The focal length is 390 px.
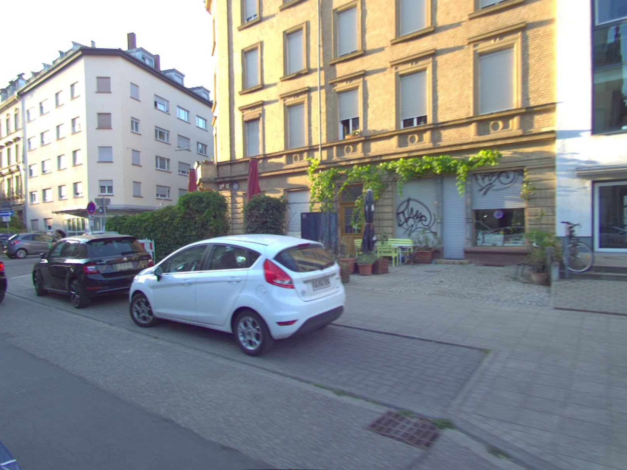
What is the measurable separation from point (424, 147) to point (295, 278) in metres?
11.9

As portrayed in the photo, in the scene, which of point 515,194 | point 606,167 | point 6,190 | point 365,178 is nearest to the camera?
point 606,167

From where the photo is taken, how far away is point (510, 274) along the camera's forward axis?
11.2m

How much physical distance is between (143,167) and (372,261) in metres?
30.1

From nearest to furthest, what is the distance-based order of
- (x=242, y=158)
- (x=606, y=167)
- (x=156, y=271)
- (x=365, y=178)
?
(x=156, y=271), (x=606, y=167), (x=365, y=178), (x=242, y=158)

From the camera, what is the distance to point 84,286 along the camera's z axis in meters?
7.41

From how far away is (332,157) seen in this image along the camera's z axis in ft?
57.8

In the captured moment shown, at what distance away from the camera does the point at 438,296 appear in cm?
812

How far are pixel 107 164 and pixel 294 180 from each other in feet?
70.7

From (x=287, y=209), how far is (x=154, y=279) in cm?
489

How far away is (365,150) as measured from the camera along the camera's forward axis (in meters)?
16.7

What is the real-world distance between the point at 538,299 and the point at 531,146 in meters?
7.50

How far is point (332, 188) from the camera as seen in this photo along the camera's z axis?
17.5 metres

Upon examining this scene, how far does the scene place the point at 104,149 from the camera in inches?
1270

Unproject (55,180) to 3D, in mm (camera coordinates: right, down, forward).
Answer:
(-24720, -5059, 35846)

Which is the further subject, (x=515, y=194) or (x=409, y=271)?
(x=515, y=194)

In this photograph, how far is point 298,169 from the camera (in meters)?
18.5

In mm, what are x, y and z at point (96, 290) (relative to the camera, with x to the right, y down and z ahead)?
(-4279, 1076, 7447)

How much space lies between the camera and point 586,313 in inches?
256

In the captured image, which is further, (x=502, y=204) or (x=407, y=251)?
(x=407, y=251)

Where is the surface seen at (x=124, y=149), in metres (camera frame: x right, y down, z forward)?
(-16.33, -7.18, 32.59)

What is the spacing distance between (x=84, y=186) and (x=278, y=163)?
866 inches

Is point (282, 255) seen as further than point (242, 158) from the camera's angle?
No
